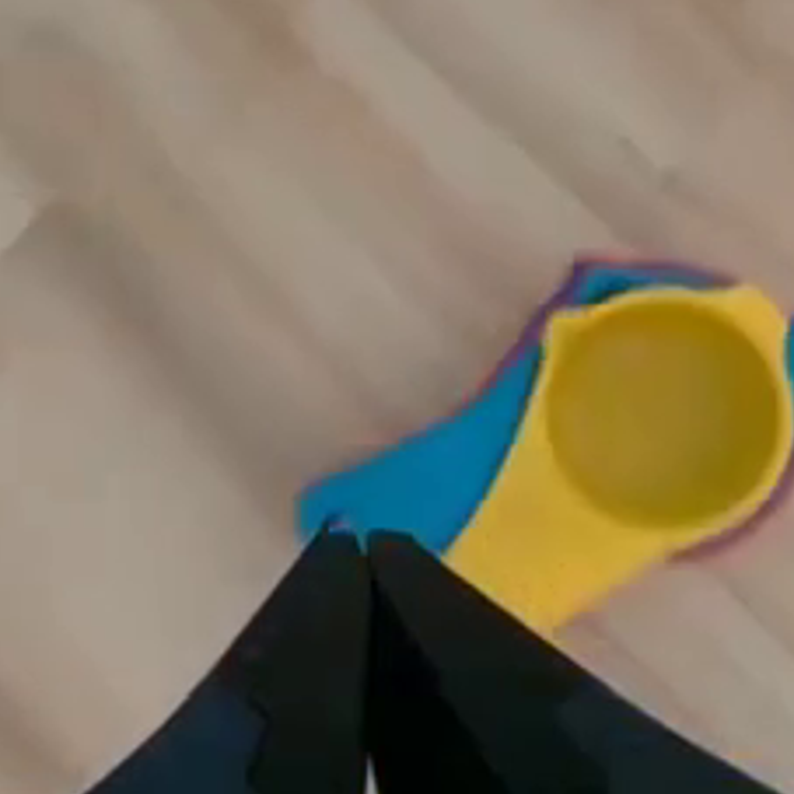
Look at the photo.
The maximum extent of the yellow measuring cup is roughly 9.2cm.
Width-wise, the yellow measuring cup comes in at 6.3cm.
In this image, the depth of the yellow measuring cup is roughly 30.4cm.
